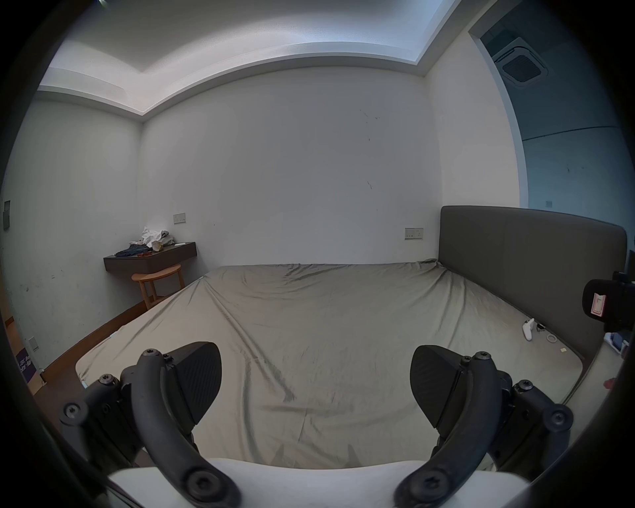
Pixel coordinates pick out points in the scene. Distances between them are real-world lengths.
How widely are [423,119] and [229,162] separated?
1770 millimetres

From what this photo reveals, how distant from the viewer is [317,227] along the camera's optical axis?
4.926 ft

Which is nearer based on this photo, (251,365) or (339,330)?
(251,365)

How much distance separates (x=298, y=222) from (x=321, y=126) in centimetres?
84.0

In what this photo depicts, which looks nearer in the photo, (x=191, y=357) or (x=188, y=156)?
(x=191, y=357)

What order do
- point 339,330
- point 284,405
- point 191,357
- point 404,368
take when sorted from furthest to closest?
point 339,330 → point 404,368 → point 284,405 → point 191,357

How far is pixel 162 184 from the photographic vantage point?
146.0 centimetres

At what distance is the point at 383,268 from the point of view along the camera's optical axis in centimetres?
139.5

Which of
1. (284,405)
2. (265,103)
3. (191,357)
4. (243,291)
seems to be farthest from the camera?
(265,103)

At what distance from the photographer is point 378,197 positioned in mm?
1423

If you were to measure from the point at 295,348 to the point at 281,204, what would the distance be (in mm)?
1168

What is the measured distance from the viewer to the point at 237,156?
4.599ft

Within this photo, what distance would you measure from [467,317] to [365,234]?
100.3cm

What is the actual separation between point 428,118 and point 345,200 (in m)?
1.13

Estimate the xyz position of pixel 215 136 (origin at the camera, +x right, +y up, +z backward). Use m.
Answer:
(-0.948, 1.098, -1.359)

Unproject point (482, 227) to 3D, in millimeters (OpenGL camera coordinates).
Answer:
(1020, 169, -872)

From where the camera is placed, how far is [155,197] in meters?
1.49

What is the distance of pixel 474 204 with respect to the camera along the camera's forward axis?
98.0cm

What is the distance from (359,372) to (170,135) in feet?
8.25

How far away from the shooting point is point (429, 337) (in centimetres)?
57.3

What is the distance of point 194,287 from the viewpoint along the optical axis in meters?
1.10

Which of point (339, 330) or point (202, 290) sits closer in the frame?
point (339, 330)

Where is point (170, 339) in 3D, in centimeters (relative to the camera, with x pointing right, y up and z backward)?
(-59.7, -34.4, -55.7)
